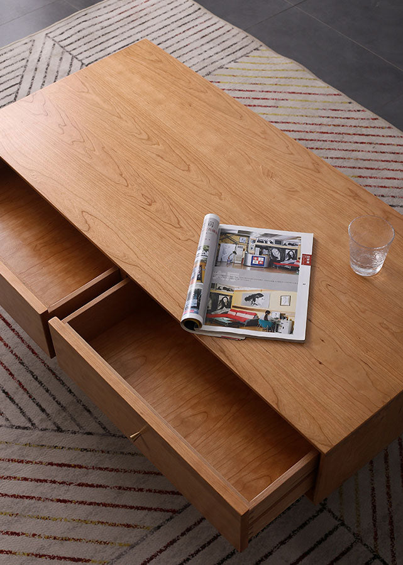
Find the distance between the clear glass tumbler and the camera. Answer in feet. Round it.
Answer: 6 ft
Out of the drawer front panel near x=150, y=435 and pixel x=43, y=283, which one is the farther away?
Answer: pixel x=43, y=283
Give the depth of the open drawer near x=185, y=410 relative to the camera. Answer in feet. Round it.
Answer: 6 ft
Give me the range from the camera to the open magazine. Answer in feet. Round it.
Answer: 6 ft
Which one is closer up, pixel x=203, y=89 or pixel x=61, y=325?
Answer: pixel x=61, y=325
What's the distance to pixel x=82, y=179 from the camera position in feet? Round it.
Answer: 7 ft
